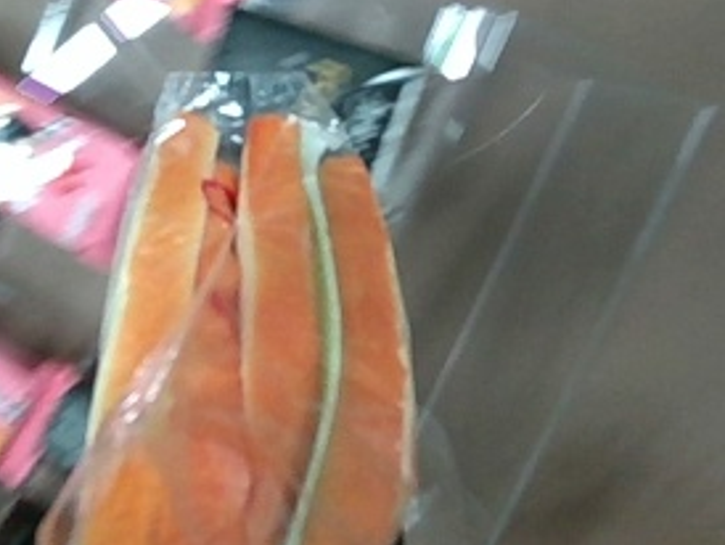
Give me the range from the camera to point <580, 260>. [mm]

493

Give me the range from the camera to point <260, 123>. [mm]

202

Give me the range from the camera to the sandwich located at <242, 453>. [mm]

136

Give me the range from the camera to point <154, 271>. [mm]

170

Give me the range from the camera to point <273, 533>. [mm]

129

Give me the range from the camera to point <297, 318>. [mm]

155

